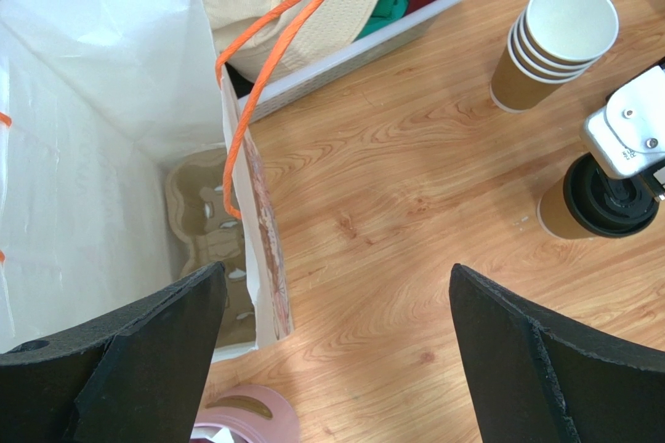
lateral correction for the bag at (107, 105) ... Left.
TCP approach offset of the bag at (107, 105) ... 19.1 cm.
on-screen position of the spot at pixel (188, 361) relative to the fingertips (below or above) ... Below.
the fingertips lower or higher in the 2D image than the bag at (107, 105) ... Lower.
